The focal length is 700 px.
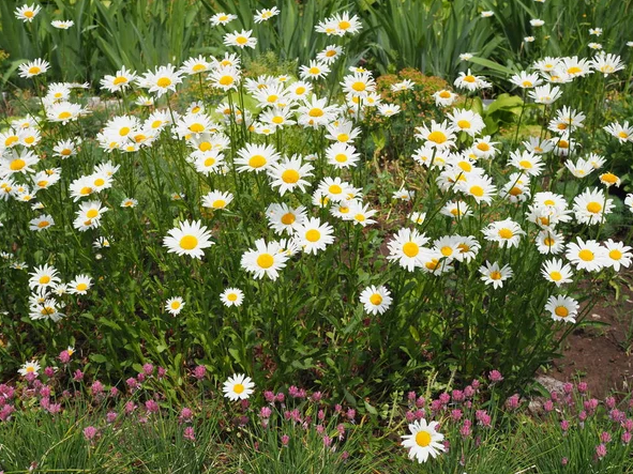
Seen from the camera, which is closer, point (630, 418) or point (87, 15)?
point (630, 418)

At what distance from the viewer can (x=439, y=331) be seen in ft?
9.03

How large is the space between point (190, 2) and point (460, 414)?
4.65 metres

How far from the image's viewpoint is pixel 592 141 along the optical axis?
3898mm

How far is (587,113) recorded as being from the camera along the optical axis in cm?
439

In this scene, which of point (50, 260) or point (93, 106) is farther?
point (93, 106)

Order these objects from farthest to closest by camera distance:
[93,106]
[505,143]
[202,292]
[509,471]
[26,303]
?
[93,106], [505,143], [26,303], [202,292], [509,471]

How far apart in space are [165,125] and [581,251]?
63.8 inches

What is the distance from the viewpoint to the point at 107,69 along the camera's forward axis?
547 centimetres

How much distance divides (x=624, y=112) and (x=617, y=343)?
61.2 inches

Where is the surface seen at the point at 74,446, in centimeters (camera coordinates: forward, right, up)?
(220, -76, -66)

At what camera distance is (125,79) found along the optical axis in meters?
3.01

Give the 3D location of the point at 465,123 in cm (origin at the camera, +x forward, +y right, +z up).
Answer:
(260, 55, 42)

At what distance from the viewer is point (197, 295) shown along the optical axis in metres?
2.66

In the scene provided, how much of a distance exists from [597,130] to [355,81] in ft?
6.60

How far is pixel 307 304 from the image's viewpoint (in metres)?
2.61

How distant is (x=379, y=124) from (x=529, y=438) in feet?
7.40

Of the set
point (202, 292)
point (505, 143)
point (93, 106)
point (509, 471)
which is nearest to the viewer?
point (509, 471)

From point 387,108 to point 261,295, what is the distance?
1.17m

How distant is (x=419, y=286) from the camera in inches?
115

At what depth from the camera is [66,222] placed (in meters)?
2.85

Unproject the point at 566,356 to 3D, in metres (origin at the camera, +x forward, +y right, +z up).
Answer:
(2.98, 1.06, -0.51)

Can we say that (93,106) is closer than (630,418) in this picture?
No
